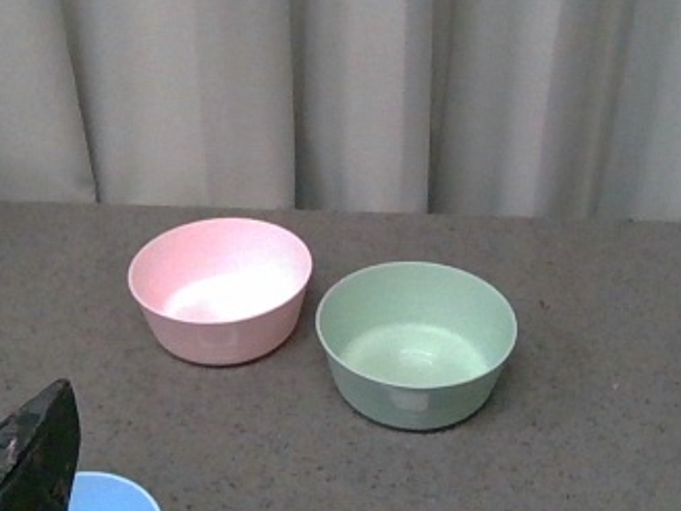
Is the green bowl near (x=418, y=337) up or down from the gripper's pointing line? down
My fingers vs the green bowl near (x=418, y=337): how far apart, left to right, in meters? right 0.05
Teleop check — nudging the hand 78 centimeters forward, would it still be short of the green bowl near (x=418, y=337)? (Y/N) N
